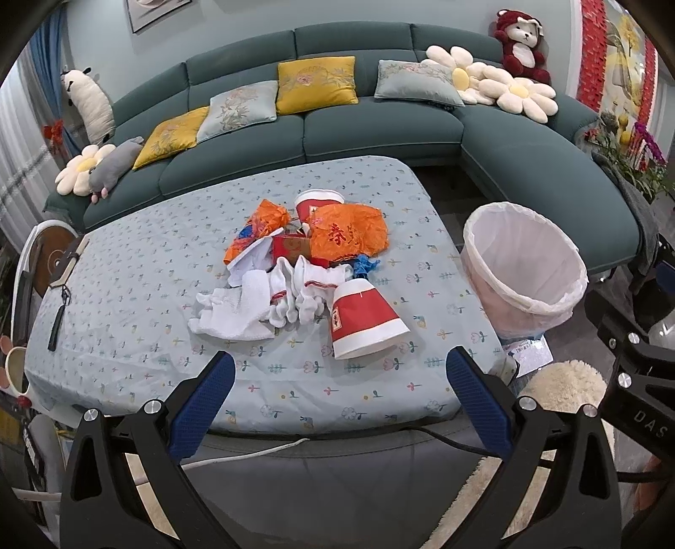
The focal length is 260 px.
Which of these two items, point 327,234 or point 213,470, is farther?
point 327,234

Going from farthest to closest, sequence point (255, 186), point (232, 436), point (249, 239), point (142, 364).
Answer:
1. point (255, 186)
2. point (249, 239)
3. point (142, 364)
4. point (232, 436)

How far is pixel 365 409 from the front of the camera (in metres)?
0.26

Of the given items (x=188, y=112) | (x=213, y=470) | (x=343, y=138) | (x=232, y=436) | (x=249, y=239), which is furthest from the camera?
(x=188, y=112)

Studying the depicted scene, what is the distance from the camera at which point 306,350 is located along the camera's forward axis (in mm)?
318

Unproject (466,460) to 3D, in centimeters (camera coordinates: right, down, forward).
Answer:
(14.0, 20.3, 20.3)

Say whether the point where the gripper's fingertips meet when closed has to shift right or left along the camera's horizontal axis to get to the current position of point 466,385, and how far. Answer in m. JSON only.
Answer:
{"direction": "right", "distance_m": 0.051}

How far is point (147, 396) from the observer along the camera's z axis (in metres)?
0.28

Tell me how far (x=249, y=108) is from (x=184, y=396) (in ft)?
4.22

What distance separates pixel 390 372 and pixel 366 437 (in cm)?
8.3

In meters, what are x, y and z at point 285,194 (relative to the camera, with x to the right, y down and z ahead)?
(-0.118, -0.178, 0.550)

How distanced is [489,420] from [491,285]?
11.79 inches

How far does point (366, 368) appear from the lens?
0.29 meters

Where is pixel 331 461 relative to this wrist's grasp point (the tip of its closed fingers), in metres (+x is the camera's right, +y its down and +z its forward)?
(-0.007, 0.165, 0.095)

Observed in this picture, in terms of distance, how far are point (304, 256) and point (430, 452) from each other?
307 millimetres

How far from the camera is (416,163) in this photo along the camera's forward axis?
3.460 feet

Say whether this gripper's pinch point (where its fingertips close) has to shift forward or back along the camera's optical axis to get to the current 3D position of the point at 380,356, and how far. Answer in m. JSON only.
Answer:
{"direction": "forward", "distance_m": 0.171}

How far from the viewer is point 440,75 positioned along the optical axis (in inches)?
37.33

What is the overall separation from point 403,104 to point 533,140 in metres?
0.60

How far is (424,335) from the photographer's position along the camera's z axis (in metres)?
0.31

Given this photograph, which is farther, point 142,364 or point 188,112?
point 188,112

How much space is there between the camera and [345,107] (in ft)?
3.33

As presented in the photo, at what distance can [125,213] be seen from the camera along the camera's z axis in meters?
0.96

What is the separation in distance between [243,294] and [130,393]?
262 mm

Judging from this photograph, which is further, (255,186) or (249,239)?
(255,186)

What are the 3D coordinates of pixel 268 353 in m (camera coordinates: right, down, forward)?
(-0.091, 0.103, 0.319)

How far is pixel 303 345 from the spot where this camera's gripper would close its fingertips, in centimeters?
20.5
